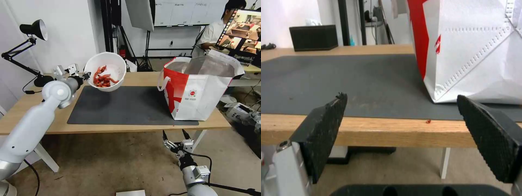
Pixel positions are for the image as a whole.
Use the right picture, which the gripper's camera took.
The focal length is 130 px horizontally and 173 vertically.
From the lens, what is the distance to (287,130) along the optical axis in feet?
0.756

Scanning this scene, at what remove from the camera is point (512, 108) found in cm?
23.1

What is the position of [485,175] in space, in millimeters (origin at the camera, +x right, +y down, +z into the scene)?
(754, 463, 1050)

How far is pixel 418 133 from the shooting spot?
0.698ft

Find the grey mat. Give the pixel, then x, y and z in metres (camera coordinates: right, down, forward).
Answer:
(342, 81), at (-0.136, -0.034, 0.368)

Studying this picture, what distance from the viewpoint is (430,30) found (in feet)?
0.716

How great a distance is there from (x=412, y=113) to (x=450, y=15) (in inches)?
5.24

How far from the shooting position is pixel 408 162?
3.800ft

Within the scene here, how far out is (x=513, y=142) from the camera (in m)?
0.070

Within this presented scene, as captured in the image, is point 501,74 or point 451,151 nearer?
point 501,74

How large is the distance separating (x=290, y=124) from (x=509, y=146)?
0.296m

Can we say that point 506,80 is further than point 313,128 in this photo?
Yes

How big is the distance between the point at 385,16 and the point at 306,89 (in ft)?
9.107

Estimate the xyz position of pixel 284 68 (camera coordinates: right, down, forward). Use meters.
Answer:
(-0.398, -0.082, 0.487)

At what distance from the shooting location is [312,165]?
7.6 cm

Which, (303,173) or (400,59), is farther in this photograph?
(400,59)

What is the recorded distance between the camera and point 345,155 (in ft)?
3.831

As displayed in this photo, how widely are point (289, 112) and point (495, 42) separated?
1.249 ft
